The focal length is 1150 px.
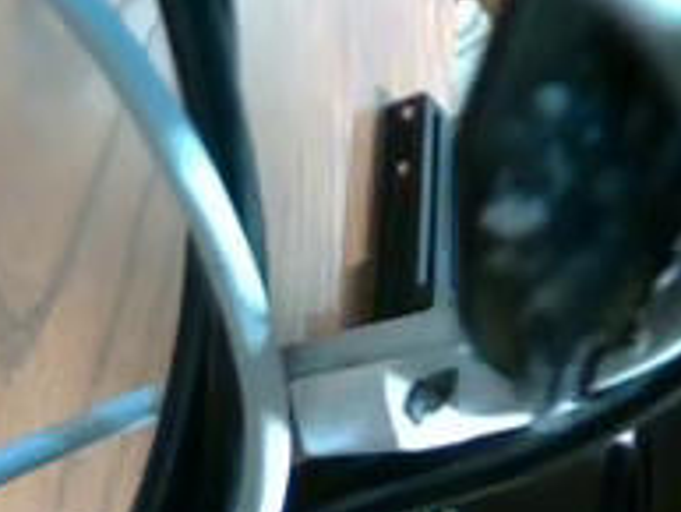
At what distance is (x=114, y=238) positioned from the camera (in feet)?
1.155

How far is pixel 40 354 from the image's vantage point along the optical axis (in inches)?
12.24

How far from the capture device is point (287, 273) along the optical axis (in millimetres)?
435

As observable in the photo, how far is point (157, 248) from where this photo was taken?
1.211ft

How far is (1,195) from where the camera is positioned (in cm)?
31.2

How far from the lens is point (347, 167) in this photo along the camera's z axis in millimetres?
500

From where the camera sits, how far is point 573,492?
397mm

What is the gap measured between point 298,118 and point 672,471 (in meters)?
0.192

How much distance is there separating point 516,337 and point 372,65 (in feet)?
1.628

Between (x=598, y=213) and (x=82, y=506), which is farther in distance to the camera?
(x=82, y=506)

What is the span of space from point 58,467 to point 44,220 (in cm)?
7.1

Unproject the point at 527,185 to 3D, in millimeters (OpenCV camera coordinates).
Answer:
(8, -3, 55)

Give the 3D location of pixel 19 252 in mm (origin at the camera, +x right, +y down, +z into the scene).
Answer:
(-90, -1, 313)

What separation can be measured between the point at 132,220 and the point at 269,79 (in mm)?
122

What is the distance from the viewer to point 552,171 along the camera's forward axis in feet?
0.179

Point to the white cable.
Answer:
[192,181]

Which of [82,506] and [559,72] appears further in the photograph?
[82,506]
